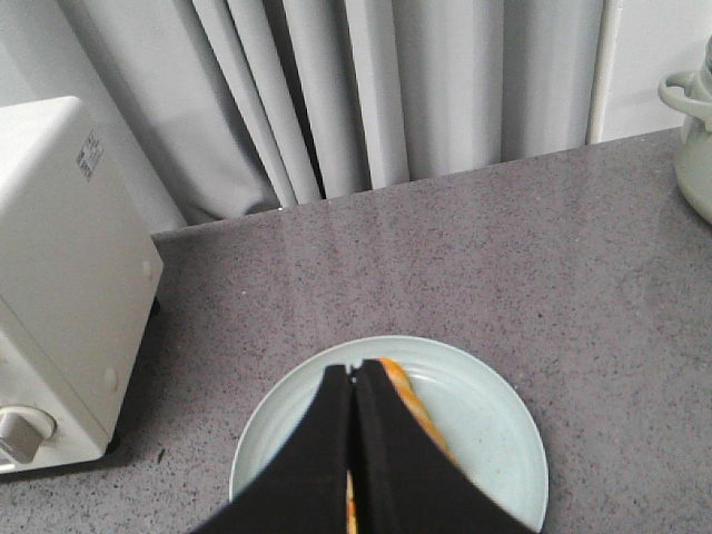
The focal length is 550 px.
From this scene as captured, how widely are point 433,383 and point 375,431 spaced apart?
337mm

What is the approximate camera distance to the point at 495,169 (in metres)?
0.63

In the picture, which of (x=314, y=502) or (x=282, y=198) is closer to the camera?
(x=314, y=502)

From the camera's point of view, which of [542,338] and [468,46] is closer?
[542,338]

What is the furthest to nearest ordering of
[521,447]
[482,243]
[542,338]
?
[482,243] → [542,338] → [521,447]

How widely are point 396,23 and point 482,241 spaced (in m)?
0.23

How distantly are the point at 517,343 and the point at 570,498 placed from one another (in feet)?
0.41

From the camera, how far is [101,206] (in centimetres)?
41.6

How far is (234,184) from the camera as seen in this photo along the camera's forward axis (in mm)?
639

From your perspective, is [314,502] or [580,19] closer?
[314,502]

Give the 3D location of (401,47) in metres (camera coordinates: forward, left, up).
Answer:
(0.565, -0.050, 0.212)

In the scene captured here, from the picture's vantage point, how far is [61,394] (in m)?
0.34

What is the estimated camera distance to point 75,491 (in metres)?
0.39

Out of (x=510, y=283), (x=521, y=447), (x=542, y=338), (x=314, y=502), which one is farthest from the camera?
(x=510, y=283)

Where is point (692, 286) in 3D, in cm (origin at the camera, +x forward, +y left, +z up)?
(45.4, -27.9, -2.7)

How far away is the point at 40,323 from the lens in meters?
0.32

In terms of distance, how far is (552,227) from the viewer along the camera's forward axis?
0.54 m

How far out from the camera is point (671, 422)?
36.7cm

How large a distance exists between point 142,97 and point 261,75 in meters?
0.13

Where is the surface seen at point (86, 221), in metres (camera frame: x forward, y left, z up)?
(0.390, 0.188, 0.023)

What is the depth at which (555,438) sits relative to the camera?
1.214 ft

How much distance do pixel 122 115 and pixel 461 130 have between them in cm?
36.1

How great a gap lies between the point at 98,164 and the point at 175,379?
182mm
